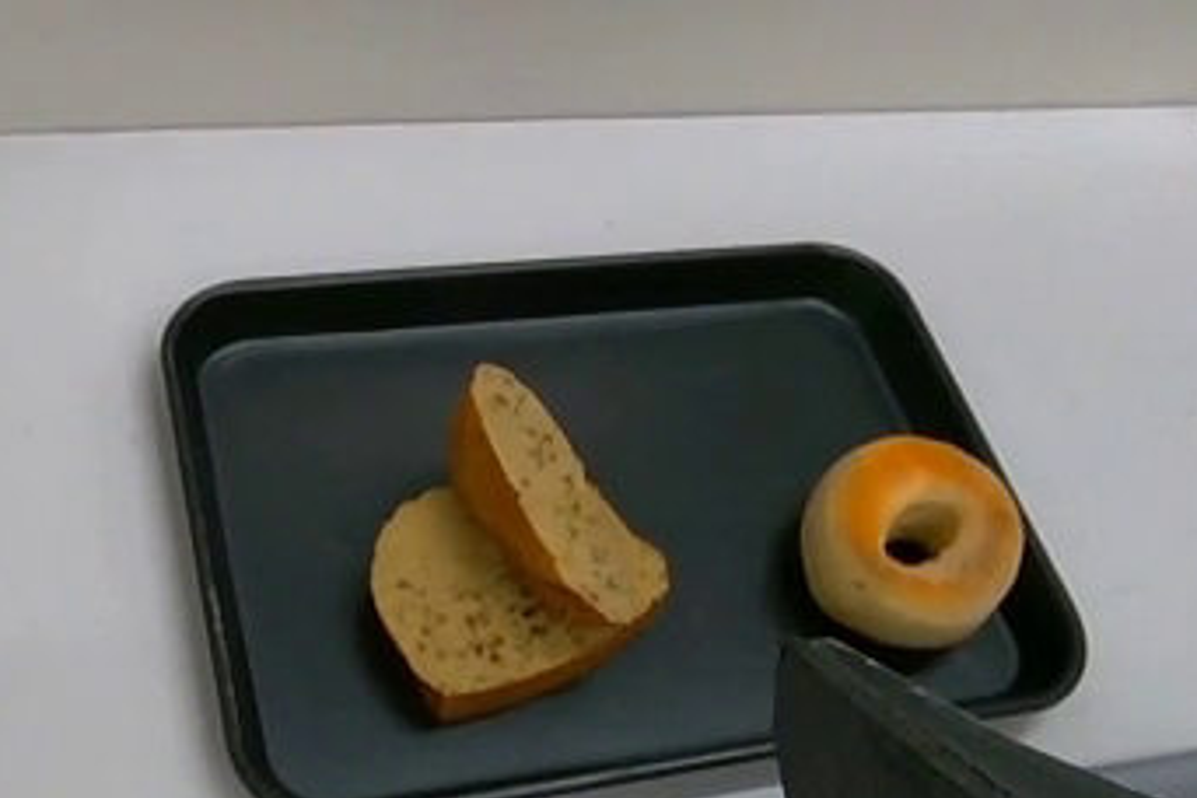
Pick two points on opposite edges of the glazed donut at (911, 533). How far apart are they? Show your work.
Physical size ≈ 8.2 cm
Edges: (819, 482), (1000, 602)
Apparent size = √((1000 − 819)² + (602 − 482)²) = 217 px
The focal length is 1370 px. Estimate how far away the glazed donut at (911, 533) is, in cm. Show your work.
Distance from the camera = focal length × physical size ÷ apparent size = 1370 × 8.2 ÷ 217 = 51.8 cm
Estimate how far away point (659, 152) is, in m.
0.688
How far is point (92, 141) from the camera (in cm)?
63.5
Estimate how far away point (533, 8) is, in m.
0.625
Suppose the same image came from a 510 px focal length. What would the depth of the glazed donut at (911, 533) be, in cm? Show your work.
Distance from the camera = focal length × physical size ÷ apparent size = 510 × 8.2 ÷ 217 = 19.3 cm
